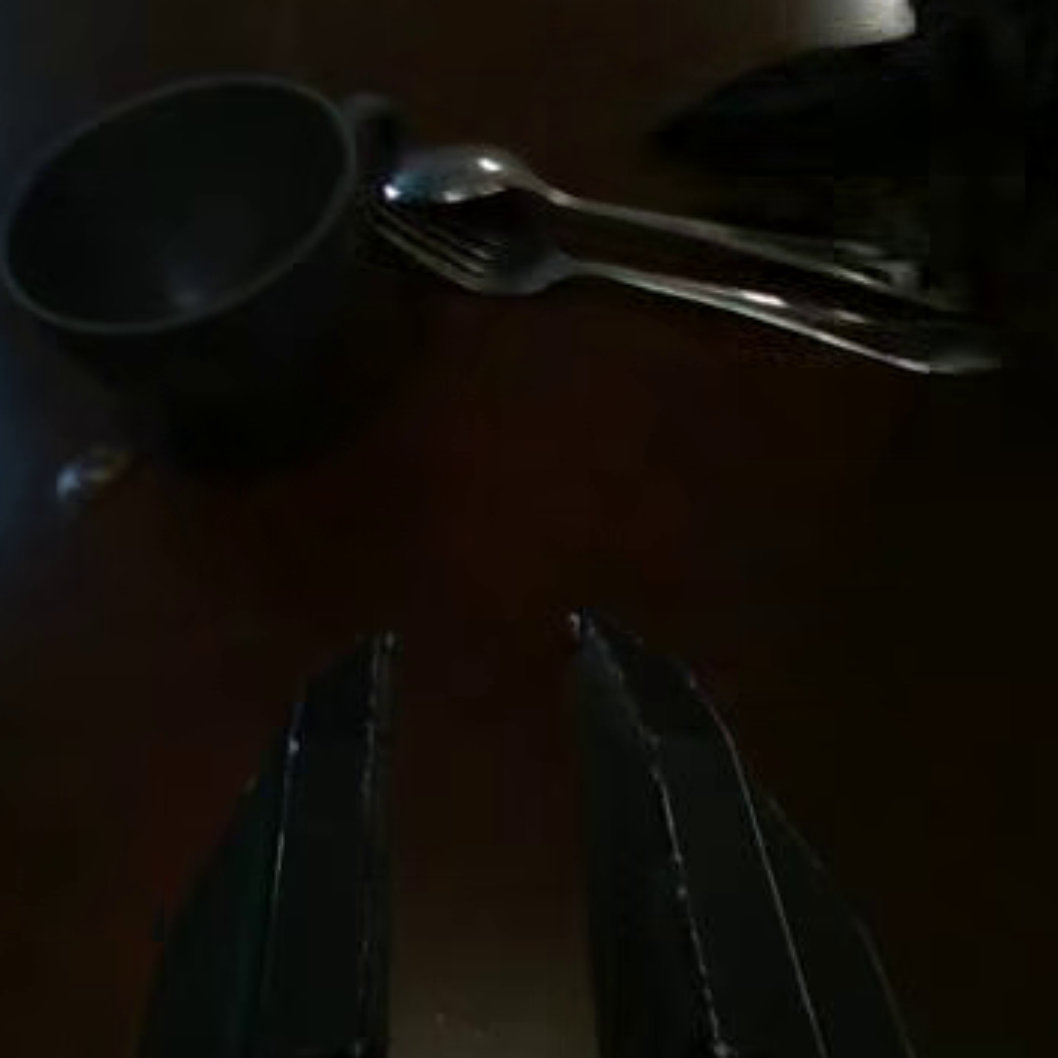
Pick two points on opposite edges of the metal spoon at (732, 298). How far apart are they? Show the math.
Physical size: about 16.6 cm
Endpoints: (383, 235), (994, 346)
Apparent size = sqrt((994 - 383)^2 + (346 - 235)^2) = 621 px
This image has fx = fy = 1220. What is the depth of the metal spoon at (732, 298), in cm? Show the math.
Depth = focal length * physical size / apparent size = 1220 * 16.6 / 621 = 32.6 cm
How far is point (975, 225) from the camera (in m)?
0.30
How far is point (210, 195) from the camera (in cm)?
34.7
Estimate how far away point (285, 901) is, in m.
0.08
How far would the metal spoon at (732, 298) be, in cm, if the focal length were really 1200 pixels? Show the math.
Depth = focal length * physical size / apparent size = 1200 * 16.6 / 621 = 32.1 cm
